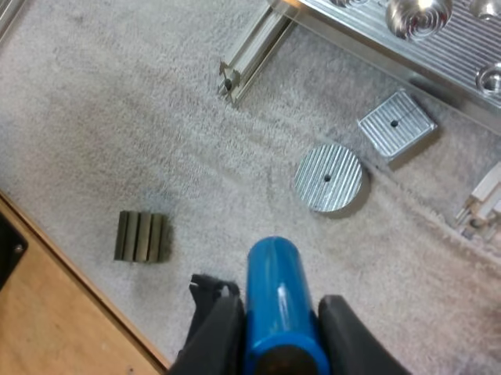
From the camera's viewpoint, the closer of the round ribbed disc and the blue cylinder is the blue cylinder.
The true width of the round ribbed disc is 4.8cm.
